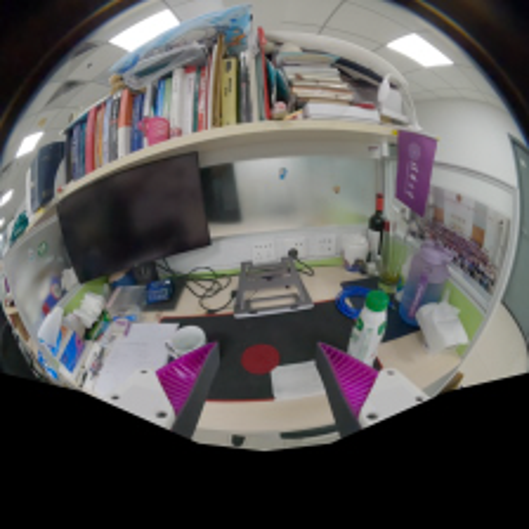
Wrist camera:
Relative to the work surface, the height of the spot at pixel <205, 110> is 57.7 centimetres.
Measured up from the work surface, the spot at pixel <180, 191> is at 34.8 centimetres.
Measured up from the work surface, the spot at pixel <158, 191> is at 36.5 centimetres.
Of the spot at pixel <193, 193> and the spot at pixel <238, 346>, the spot at pixel <238, 346> is lower.
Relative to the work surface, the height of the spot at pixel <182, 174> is 39.9 centimetres.
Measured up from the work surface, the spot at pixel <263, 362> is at 0.0 centimetres.
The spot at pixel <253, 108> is 56.6 centimetres above the work surface.
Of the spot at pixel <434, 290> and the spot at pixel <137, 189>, the spot at pixel <137, 189> is higher.
